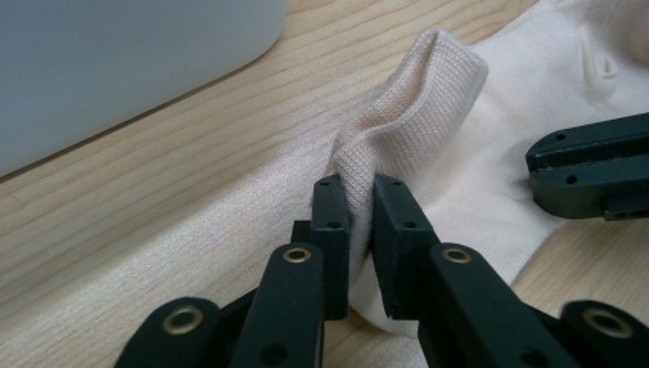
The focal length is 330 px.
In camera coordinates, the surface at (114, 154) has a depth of 11cm.
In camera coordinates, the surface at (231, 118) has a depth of 13cm.
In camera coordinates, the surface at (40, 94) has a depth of 9cm.
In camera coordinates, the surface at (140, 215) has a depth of 11cm.
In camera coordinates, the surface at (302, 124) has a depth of 13cm.
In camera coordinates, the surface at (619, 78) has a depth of 14cm.
